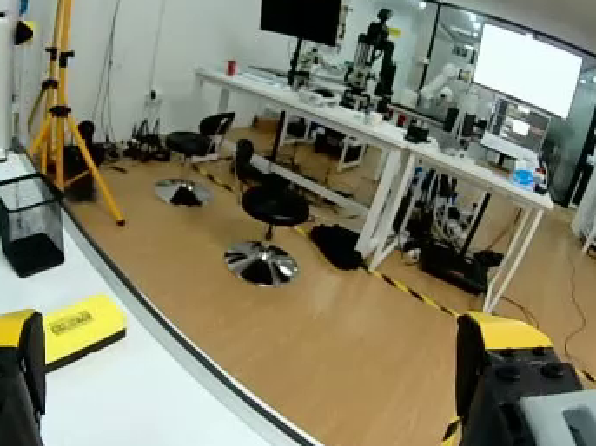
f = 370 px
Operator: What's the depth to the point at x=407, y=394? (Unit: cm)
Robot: 131.3 cm
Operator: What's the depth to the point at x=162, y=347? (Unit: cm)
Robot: 34.9 cm
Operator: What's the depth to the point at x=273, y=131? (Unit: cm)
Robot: 403.6 cm
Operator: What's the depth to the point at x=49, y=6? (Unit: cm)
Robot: 163.2 cm
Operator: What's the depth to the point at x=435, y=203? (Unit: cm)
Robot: 273.6 cm
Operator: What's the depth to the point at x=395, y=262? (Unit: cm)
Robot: 219.2 cm
